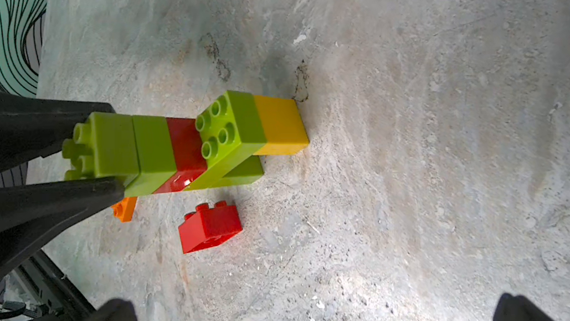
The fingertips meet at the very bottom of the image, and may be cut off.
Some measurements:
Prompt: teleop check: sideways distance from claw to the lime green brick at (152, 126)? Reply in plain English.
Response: Measured sideways from the fingers, the position of the lime green brick at (152, 126) is 3.6 inches to the left.

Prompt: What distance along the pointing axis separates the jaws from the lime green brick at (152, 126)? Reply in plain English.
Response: Along where the gripper points, the separation between its tips and the lime green brick at (152, 126) is 4.8 inches.

